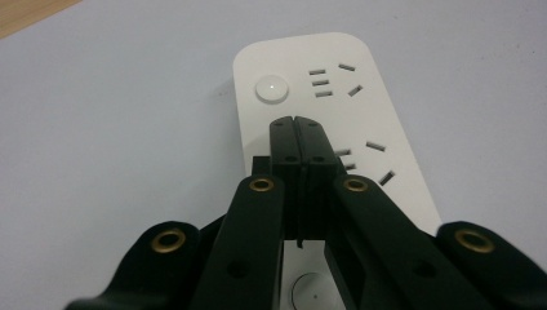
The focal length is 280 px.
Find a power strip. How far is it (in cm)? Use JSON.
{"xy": [379, 110], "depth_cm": 12.3}
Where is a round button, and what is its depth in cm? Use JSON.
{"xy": [271, 89], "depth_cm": 12.8}
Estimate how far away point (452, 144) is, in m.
0.149
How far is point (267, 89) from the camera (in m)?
0.128
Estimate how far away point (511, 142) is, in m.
0.148
